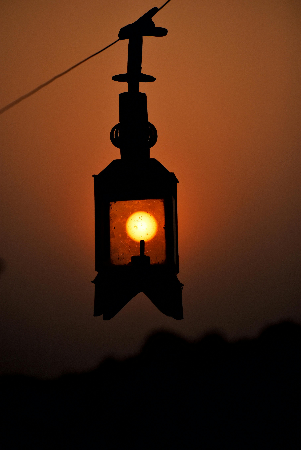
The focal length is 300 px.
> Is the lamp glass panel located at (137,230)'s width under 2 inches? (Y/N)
N
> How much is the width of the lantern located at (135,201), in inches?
approx. 4.1 inches
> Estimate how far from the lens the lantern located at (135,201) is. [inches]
approx. 15.2 inches
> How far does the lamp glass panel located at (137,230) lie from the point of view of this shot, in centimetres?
approx. 37.6 centimetres
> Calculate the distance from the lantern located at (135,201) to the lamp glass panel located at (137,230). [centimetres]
approx. 3.8 centimetres
